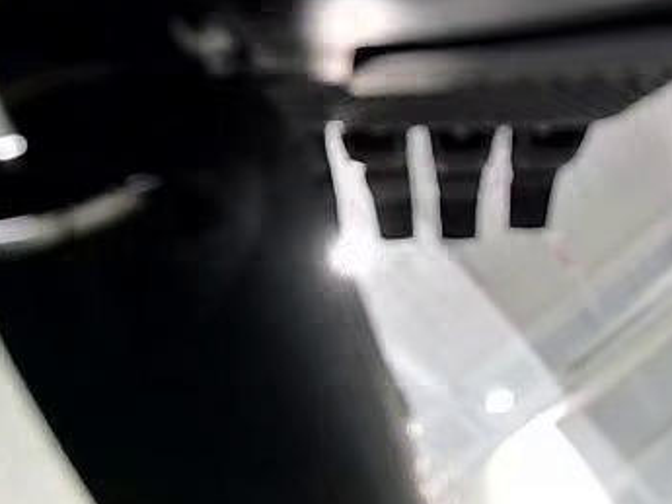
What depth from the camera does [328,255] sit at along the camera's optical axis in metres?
0.067

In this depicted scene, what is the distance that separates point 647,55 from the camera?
0.182ft

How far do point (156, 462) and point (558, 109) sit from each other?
0.204 ft

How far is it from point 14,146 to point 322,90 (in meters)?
0.029

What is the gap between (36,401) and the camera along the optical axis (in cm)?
6.8

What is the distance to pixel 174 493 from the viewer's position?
0.069 m

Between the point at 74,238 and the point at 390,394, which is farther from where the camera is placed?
the point at 390,394

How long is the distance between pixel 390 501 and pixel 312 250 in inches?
1.61

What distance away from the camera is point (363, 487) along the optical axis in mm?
73

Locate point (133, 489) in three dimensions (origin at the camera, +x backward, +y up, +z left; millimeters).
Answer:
(-69, -26, 21)

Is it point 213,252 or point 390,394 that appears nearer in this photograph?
point 213,252

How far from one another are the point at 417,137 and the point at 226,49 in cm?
10.3

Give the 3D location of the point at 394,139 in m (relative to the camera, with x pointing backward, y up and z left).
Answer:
(-0.120, 0.023, -0.012)

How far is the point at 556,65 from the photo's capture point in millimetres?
59

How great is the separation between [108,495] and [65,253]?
2.9 centimetres

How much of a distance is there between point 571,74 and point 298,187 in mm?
32

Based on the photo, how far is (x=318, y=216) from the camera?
2.59 inches

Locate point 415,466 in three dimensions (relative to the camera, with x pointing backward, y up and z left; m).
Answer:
(-0.093, -0.034, -0.013)

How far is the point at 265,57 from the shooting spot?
0.179ft

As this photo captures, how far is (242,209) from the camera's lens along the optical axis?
5.8 cm
